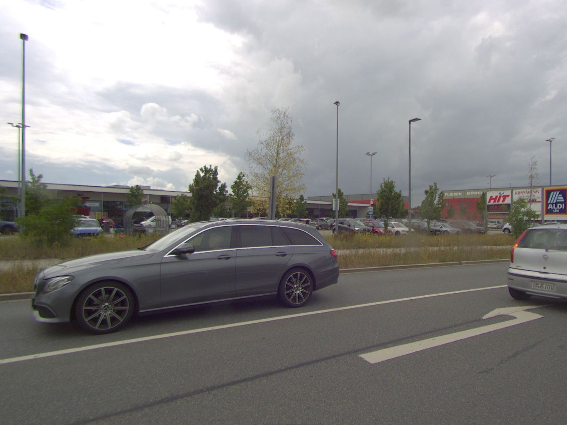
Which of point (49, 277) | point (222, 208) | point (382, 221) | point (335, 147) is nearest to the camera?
point (49, 277)

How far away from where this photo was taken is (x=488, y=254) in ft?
49.2

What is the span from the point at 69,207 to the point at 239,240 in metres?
10.5

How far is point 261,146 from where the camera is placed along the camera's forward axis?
1803cm

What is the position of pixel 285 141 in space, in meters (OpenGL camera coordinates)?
(0.09, 3.38, -17.30)

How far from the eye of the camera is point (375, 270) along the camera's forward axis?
10844 mm

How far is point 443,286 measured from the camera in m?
7.83

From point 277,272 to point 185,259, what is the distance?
1.51 metres

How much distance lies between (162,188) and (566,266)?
65.3 metres

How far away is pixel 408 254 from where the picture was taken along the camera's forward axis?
1466 centimetres

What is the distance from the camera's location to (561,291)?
18.4ft

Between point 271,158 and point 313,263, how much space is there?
12.9m

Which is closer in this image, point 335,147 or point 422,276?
point 422,276

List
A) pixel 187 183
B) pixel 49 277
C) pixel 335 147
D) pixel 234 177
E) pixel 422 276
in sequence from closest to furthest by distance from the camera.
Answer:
pixel 49 277 → pixel 422 276 → pixel 187 183 → pixel 335 147 → pixel 234 177

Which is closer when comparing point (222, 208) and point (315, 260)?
point (315, 260)

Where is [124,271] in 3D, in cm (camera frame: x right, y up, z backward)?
(-216, -78, -482)

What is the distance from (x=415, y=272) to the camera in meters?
10.2

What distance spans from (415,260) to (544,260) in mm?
6896

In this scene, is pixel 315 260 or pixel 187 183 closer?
pixel 315 260

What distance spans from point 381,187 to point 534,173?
12102 millimetres

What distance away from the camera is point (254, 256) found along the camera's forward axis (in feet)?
18.5

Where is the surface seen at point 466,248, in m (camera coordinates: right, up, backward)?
(9.24, -1.74, -17.35)

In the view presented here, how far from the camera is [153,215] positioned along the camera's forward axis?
153 feet
